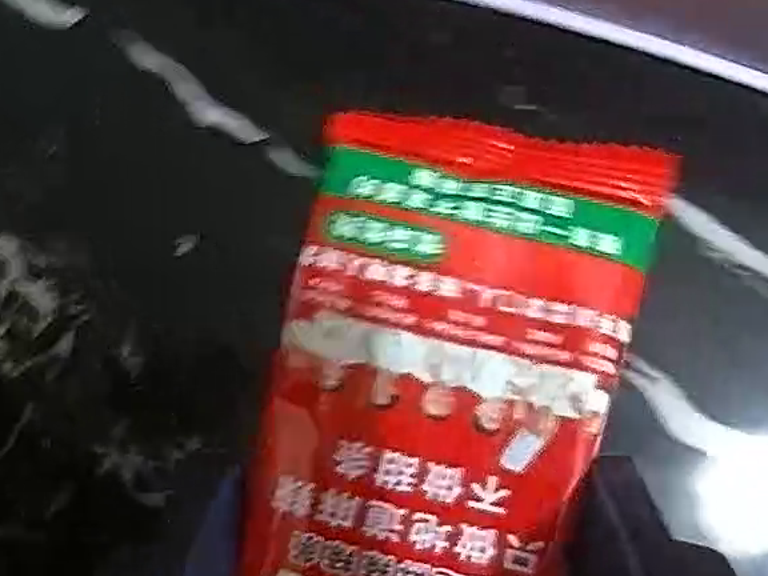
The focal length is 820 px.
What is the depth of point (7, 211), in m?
0.15
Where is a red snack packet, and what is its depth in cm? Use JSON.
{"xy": [470, 270], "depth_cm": 10.9}
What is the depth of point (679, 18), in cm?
11.9
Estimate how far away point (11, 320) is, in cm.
14.2
